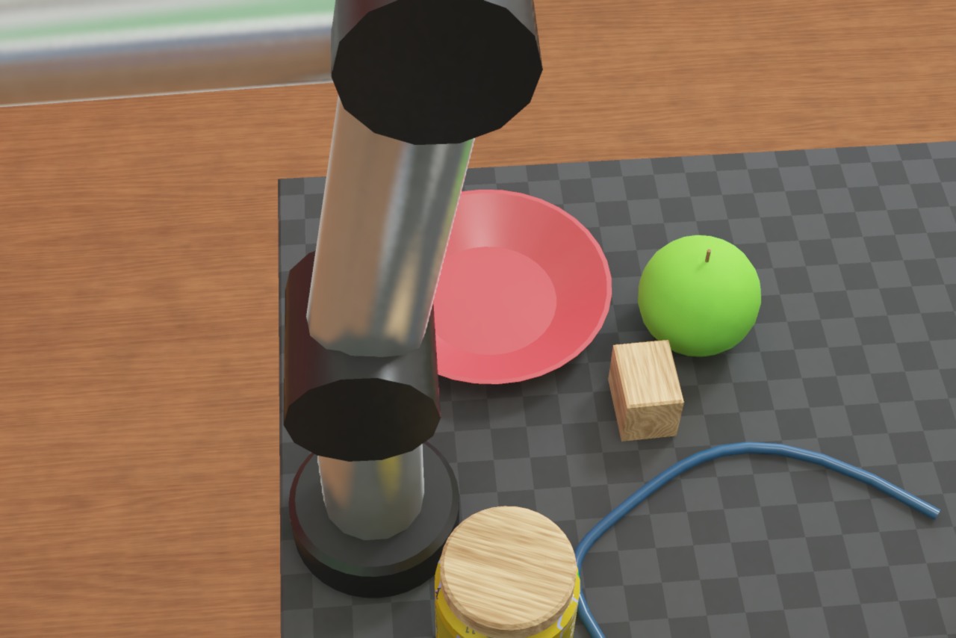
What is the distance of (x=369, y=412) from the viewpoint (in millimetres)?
688

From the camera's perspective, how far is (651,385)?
0.873 metres

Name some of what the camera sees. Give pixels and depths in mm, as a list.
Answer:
- block (645, 390): 870 mm
- jar (506, 578): 719 mm

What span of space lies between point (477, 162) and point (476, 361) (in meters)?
1.330

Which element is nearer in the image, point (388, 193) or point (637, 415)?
point (388, 193)

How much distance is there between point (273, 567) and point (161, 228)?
584 millimetres

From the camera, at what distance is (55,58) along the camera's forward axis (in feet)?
1.843

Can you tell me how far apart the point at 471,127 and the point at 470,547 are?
0.266 metres

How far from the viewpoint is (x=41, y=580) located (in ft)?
5.922

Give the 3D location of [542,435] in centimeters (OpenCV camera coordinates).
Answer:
(4.0, 7.2, 89.8)

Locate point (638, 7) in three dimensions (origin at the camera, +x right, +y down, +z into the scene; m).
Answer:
(0.268, -0.517, 2.432)

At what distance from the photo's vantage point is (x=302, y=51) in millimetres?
533

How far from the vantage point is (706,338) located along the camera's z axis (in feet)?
2.924

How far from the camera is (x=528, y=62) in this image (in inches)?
20.19

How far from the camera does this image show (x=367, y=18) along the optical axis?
0.491m

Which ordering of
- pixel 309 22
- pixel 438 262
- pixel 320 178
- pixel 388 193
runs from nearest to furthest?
pixel 309 22 → pixel 388 193 → pixel 438 262 → pixel 320 178

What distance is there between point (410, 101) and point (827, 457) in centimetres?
45.8

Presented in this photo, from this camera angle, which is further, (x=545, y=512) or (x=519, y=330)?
(x=519, y=330)
